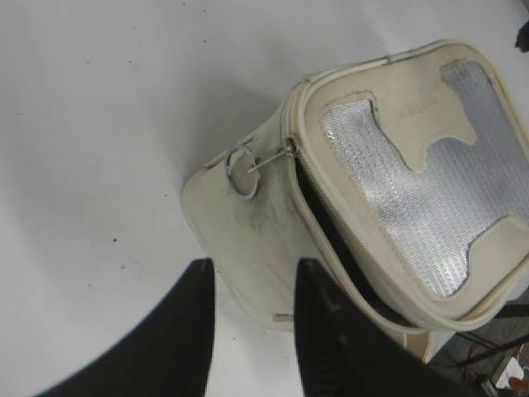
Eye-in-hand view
The zipper at column 292, row 148 lies ahead of the gripper tips, along the gripper axis, by 9 cm.
The left/right gap between the gripper fingers and the zipper at column 292, row 148 measures 2 cm right.
